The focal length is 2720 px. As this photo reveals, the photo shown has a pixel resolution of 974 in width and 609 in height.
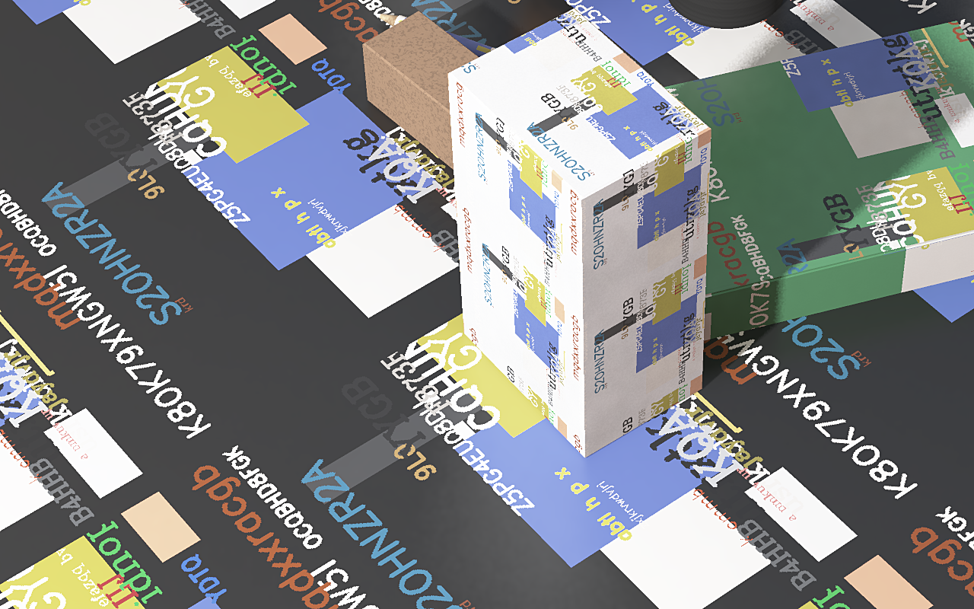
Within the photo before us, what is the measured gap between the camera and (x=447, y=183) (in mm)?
1284

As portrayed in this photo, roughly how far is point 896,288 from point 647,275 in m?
0.16

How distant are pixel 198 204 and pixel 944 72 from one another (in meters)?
0.36

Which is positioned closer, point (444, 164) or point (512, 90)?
point (512, 90)

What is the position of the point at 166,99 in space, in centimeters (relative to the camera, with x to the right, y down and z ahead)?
(-15.7, -10.0, 133.0)

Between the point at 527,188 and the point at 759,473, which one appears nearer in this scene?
the point at 527,188

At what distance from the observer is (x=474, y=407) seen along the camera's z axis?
119.2 centimetres

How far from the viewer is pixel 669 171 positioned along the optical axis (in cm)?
107.6

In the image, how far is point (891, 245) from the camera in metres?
1.21

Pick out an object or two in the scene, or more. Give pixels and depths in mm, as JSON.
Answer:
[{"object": "box", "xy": [581, 228], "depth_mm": 1064}]

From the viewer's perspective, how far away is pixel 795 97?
4.176 feet

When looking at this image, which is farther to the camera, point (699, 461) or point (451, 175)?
point (451, 175)

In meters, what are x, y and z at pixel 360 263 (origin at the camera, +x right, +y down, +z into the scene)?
(-0.058, -0.019, 1.252)

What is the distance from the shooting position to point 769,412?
3.885 feet

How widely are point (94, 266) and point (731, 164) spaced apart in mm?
297

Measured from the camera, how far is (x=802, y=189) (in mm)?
1232

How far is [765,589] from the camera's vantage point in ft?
3.68

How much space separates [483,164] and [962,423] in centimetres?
24.2
